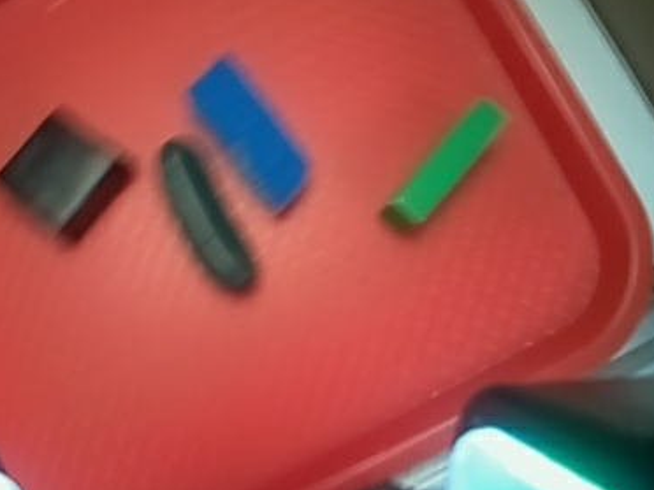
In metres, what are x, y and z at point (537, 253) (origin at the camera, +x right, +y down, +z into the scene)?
(0.096, 0.004, 0.278)

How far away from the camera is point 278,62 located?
0.280 metres

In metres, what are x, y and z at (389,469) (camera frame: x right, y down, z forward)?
(0.027, 0.095, 0.246)

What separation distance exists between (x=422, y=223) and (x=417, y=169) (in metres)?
0.026

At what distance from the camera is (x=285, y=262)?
266 millimetres

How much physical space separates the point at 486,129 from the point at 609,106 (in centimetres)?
8.0

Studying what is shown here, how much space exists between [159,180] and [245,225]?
0.045 metres

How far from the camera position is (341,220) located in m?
0.271

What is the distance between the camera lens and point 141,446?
0.246 meters

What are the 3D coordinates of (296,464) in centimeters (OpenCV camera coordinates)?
(-1.3, 9.7, 25.2)

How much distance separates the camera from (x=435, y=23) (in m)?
0.291

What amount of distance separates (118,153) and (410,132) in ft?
0.444

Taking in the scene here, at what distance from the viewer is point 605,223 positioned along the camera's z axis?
276 mm

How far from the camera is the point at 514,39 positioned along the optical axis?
0.279 meters

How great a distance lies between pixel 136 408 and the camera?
24.9 centimetres

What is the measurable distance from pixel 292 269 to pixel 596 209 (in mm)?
141

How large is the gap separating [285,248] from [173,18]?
0.127m

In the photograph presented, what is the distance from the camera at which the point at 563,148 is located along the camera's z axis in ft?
0.918
